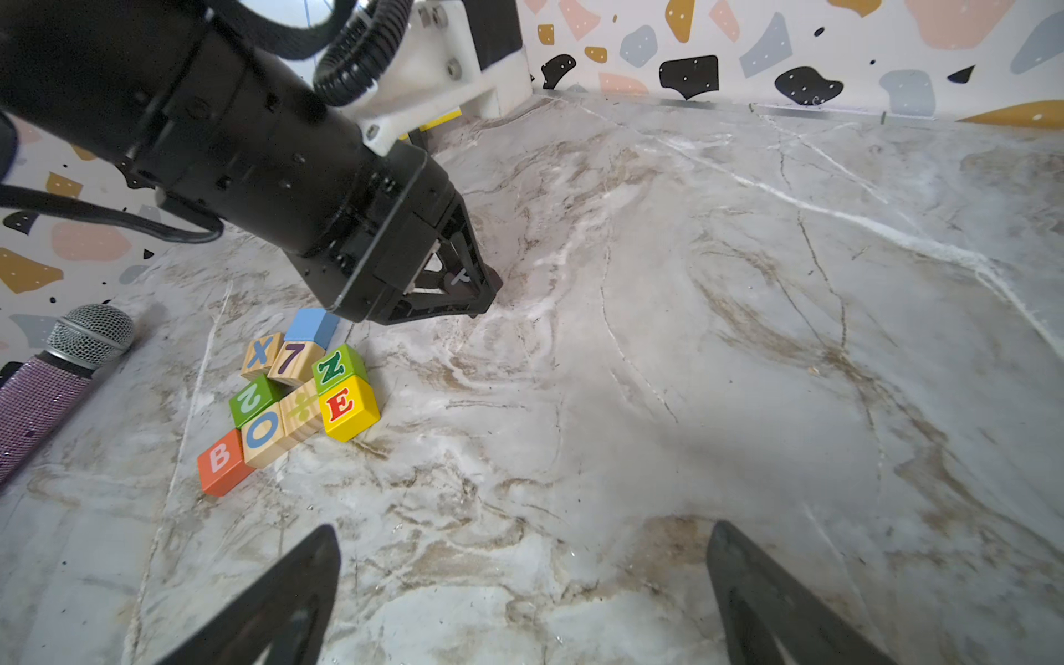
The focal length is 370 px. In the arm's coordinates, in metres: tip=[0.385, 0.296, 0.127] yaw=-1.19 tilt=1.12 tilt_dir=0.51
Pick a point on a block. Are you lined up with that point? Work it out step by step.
Block: pixel (223, 469)
Spot straight below the gripper: (579, 581)
Error right in the image ≈ -0.227 m
Error up in the image ≈ 0.059 m
Image right, in the arm's axes = (cos(yaw), sin(yaw)) = (cos(-1.19), sin(-1.19)) = (0.372, -0.928)
Image up, in the arm's axes = (-sin(yaw), cos(yaw)) = (0.928, 0.372)
Move = error right × image right + error up × image up = -0.227 × (0.372, -0.928) + 0.059 × (0.928, 0.372) = (-0.030, 0.233) m
Goal = tip + move = (0.385, 0.296) + (-0.030, 0.233) = (0.355, 0.529) m
Distance to move = √((-0.030)² + 0.233²) = 0.235 m
Lined up (within 0.02 m)? 0.235 ≥ 0.02, so no
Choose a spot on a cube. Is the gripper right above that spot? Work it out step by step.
Cube: pixel (264, 347)
Spot straight below the gripper: (579, 581)
Error right in the image ≈ -0.237 m
Error up in the image ≈ 0.147 m
Image right, in the arm's axes = (cos(yaw), sin(yaw)) = (cos(-1.19), sin(-1.19)) = (0.372, -0.928)
Image up, in the arm's axes = (-sin(yaw), cos(yaw)) = (0.928, 0.372)
Move = error right × image right + error up × image up = -0.237 × (0.372, -0.928) + 0.147 × (0.928, 0.372) = (0.048, 0.275) m
Goal = tip + move = (0.385, 0.296) + (0.048, 0.275) = (0.433, 0.571) m
Distance to move = √(0.048² + 0.275²) = 0.279 m
Lined up (within 0.02 m)? 0.279 ≥ 0.02, so no
